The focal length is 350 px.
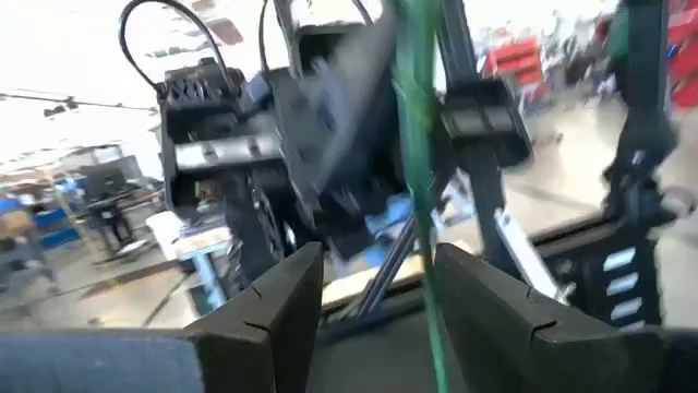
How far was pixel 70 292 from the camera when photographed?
454.3 centimetres

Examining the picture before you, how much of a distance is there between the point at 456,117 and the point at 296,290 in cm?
14.1

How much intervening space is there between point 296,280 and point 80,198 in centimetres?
593.6

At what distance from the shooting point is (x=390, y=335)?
485 millimetres

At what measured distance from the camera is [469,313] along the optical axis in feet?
0.27

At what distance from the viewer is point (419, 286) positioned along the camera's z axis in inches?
22.04

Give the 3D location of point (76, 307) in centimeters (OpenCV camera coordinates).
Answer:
(-310.7, 121.8, 395.8)

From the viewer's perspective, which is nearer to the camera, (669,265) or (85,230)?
(669,265)

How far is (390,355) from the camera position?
44.9 centimetres

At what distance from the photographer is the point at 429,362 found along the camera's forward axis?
0.42 meters

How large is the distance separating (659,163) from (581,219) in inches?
5.42

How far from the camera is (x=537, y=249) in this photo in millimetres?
560

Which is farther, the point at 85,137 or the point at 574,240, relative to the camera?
the point at 85,137

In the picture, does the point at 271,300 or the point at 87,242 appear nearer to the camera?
the point at 271,300

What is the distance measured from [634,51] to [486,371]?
58.2 cm

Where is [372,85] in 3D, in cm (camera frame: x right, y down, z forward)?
(0.6, -3.5, 10.7)

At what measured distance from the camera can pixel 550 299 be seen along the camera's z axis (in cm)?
7.0

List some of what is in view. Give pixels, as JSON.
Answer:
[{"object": "thin green stem", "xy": [420, 164]}]
